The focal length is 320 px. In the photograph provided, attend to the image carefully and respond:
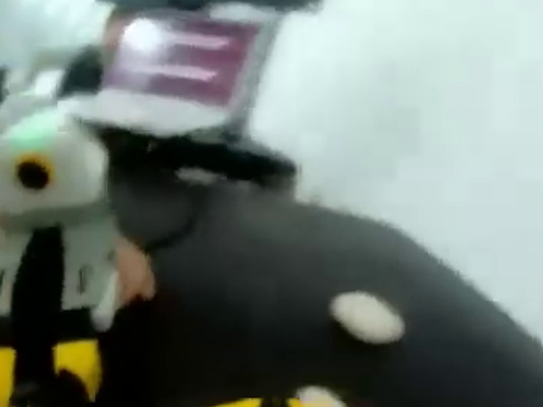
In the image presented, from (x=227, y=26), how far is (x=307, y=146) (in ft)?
2.57

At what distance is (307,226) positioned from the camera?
54.5cm

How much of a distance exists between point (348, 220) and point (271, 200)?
0.17 metres

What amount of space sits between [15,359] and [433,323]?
1.276 ft

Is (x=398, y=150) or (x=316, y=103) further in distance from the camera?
(x=316, y=103)

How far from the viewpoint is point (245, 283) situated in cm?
30.0

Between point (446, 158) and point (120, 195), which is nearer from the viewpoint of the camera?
point (120, 195)

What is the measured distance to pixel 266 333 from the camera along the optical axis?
0.23 meters

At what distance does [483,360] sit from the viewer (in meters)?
0.26

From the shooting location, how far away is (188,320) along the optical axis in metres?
0.22

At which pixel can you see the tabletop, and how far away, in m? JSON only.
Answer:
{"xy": [472, 389], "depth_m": 0.211}

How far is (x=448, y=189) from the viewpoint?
64.9 centimetres

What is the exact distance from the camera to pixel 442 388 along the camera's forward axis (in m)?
0.21

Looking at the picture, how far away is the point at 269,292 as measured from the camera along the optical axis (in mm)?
295

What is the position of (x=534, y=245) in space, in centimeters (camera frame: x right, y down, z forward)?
(46.2, 5.3, 42.0)

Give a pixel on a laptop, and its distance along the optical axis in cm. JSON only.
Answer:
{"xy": [192, 61], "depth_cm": 65.9}

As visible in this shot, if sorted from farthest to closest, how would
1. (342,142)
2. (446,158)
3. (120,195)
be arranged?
(342,142)
(446,158)
(120,195)

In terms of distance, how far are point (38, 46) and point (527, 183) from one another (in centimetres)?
307.6

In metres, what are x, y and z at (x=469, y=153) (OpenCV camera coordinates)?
(0.430, -0.125, 0.603)
